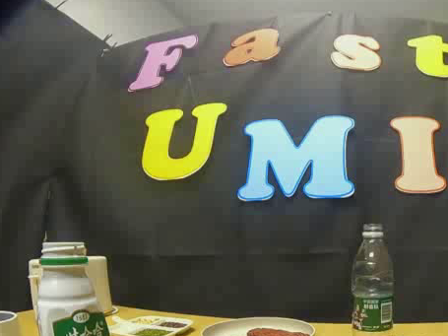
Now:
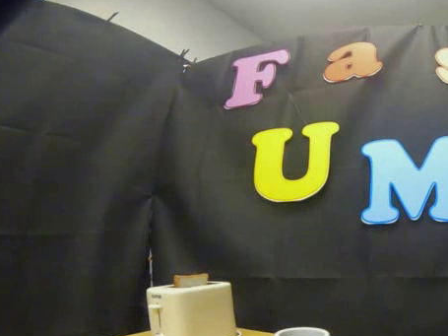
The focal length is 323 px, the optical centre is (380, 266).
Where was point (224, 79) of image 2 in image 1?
[134, 63]
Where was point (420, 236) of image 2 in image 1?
[294, 213]
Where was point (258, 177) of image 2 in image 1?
[146, 156]
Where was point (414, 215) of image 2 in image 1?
[288, 192]
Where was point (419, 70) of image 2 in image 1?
[316, 55]
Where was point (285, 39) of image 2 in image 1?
[199, 25]
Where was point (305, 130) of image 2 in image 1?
[195, 111]
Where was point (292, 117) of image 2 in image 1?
[186, 99]
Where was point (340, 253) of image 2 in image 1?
[214, 231]
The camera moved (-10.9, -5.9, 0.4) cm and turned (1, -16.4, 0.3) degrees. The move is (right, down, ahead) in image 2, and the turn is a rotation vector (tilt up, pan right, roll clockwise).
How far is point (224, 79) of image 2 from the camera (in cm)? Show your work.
In image 1: (134, 63)
Lens distortion: too large to triangulate
Depth ≈ 111.8 cm
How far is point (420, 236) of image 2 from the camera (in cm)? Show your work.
In image 1: (294, 213)
Lens distortion: too large to triangulate
Depth ≈ 95.2 cm
